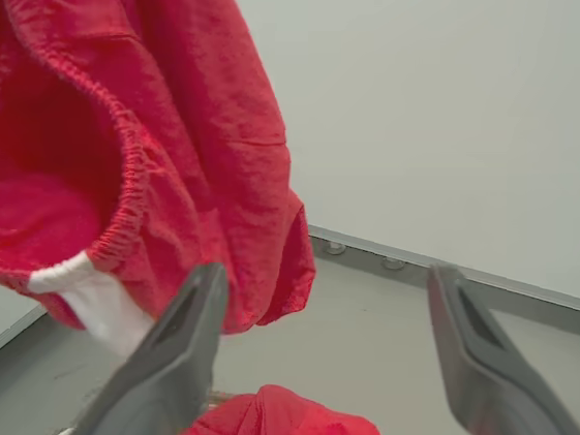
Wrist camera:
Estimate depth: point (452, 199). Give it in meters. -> 0.668 m, roughly.
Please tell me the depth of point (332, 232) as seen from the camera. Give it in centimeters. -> Around 79.3 cm.
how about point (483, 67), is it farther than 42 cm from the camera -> Yes
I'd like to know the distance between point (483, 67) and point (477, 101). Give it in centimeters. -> 4.0 cm or so.
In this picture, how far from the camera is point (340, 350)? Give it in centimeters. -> Maybe 69.3 cm.
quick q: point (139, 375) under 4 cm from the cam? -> No
